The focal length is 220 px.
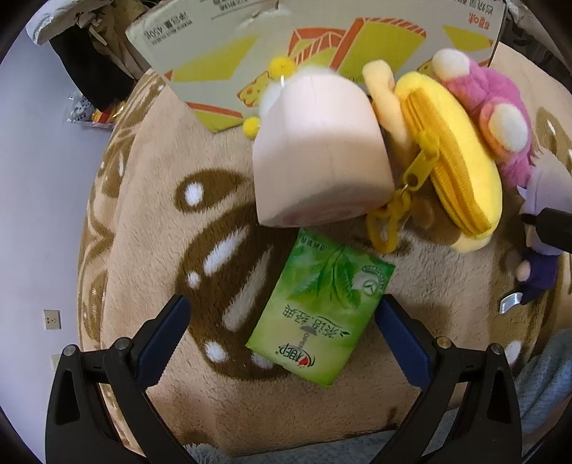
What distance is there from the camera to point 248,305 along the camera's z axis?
0.13 m

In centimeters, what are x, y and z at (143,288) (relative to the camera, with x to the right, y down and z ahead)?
(-11.7, 4.6, 15.4)

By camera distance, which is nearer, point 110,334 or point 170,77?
point 170,77

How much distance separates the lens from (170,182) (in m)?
0.16

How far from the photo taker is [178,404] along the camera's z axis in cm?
13.1

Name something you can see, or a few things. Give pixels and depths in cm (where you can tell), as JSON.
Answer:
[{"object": "pink cake-roll plush", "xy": [318, 156], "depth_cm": 6.5}, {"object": "pink bear plush", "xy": [496, 110]}, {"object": "green tissue pack", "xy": [322, 314], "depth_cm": 9.9}, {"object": "yellow zip pouch plush", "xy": [454, 156], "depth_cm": 5.5}]

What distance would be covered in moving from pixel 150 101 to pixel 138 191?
0.16 m

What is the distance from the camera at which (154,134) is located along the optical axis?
0.622 feet

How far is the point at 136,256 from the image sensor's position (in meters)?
0.16

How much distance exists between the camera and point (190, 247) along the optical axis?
14.8 centimetres

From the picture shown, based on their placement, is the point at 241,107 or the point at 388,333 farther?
the point at 241,107

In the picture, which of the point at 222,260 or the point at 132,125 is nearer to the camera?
the point at 222,260

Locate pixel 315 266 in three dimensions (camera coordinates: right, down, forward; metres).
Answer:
(0.016, 0.016, 0.104)

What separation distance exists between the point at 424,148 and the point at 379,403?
0.15 metres

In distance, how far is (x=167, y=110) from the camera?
193 millimetres

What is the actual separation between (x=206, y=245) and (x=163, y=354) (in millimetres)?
84

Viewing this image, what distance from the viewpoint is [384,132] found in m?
0.08

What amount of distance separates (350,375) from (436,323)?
63 millimetres
